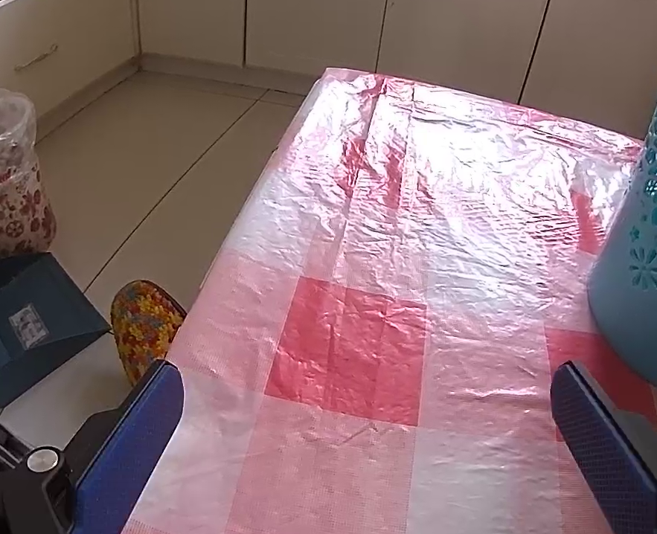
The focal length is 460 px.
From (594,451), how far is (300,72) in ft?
3.974

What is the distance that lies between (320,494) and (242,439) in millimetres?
31

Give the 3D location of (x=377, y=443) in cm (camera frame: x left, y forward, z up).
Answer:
(-1.6, 14.6, -6.0)

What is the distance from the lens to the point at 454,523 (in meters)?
0.127

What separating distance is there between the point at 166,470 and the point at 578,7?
110.8cm

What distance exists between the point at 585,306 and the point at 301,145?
0.570ft

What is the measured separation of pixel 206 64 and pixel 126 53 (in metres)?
0.263

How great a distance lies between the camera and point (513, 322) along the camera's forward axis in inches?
7.36

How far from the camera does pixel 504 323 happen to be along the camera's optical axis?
0.186 meters

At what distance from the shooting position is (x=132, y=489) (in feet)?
0.274

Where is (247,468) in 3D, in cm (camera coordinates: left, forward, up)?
(2.6, 13.4, -6.4)

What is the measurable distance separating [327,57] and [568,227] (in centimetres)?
101.1

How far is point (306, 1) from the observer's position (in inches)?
39.21

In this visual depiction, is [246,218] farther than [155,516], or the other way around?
[246,218]

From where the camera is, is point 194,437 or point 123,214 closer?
point 194,437

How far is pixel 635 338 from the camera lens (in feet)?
0.542

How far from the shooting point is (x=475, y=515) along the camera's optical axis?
129 mm

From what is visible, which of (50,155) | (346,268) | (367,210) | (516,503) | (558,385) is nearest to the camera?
(558,385)

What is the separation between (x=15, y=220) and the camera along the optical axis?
0.658m

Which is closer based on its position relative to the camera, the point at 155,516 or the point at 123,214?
the point at 155,516

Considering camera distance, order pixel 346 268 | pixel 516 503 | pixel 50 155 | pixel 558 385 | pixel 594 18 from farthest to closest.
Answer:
1. pixel 50 155
2. pixel 594 18
3. pixel 346 268
4. pixel 516 503
5. pixel 558 385

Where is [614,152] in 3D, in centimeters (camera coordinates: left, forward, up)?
(-22.3, 30.1, 8.7)

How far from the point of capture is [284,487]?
132 mm
